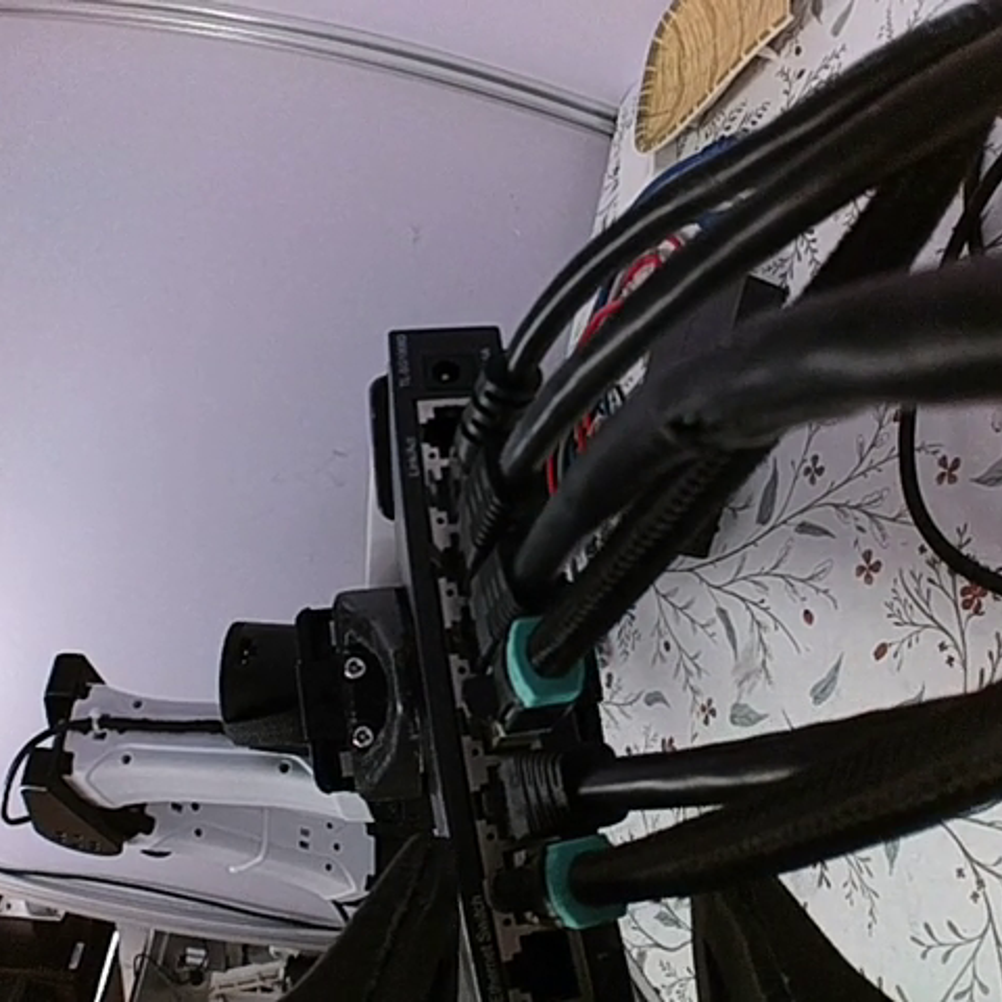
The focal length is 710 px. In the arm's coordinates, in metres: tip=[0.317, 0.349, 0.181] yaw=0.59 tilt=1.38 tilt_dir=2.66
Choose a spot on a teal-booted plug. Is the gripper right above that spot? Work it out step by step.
Teal-booted plug: at (568, 909)
Where the gripper would land: (574, 861)
Gap right in the picture ~ 0.017 m
Gap up in the picture ~ -0.008 m
Picture right, in the arm's axes = (cos(yaw), sin(yaw)) = (cos(0.59), sin(0.59)) = (0.831, 0.556)
Picture up, in the arm's axes = (-sin(yaw), cos(yaw)) = (-0.556, 0.831)
Move = gap right * picture right + gap up * picture up = 0.017 * (0.831, 0.556) + (-0.008) * (-0.556, 0.831) = (0.019, 0.003) m
New position = tip + move = (0.317, 0.349) + (0.019, 0.003) = (0.336, 0.352) m
Distance to move = sqrt(0.019**2 + 0.003**2) = 0.019 m
Lined up (within 0.02 m)? 0.019 < 0.02, so yes
